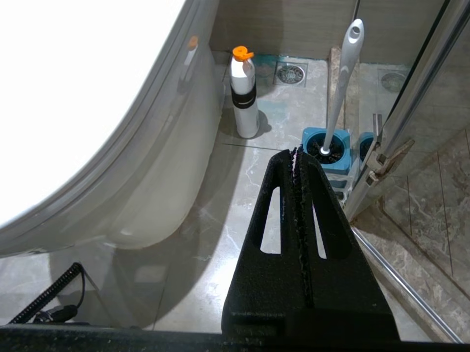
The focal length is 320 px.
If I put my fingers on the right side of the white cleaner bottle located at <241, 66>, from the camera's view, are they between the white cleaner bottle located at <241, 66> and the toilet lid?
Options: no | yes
no

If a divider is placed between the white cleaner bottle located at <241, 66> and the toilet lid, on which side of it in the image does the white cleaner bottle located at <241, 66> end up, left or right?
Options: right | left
right

